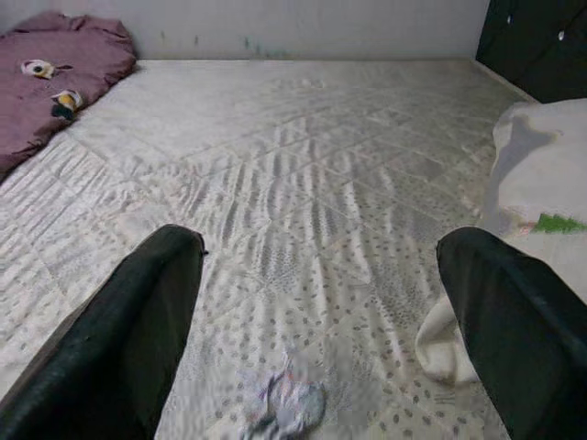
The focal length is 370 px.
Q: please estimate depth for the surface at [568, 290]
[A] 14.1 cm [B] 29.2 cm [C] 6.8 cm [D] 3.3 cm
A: [C]
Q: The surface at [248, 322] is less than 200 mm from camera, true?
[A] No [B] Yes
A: [A]
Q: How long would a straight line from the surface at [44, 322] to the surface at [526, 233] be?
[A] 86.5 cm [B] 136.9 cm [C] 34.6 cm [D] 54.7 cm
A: [D]
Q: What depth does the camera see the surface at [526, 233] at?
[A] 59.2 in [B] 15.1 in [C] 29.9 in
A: [B]
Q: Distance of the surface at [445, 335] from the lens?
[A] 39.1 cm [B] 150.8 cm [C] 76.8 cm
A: [A]
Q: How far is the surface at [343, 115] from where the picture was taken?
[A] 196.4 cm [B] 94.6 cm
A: [B]
